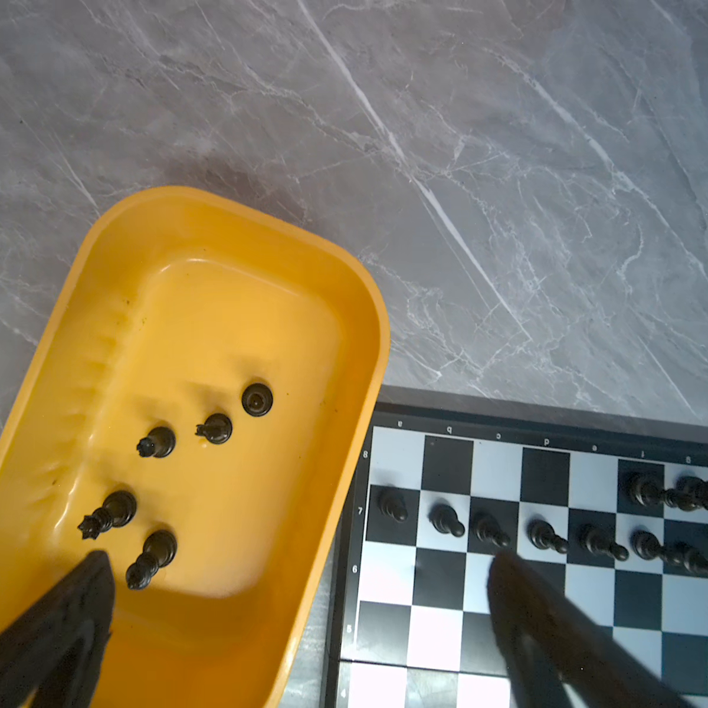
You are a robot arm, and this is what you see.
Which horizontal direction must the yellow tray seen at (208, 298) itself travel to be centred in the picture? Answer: Right
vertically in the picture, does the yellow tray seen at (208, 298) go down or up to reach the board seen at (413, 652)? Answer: Down
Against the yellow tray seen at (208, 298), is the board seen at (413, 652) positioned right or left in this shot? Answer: Right
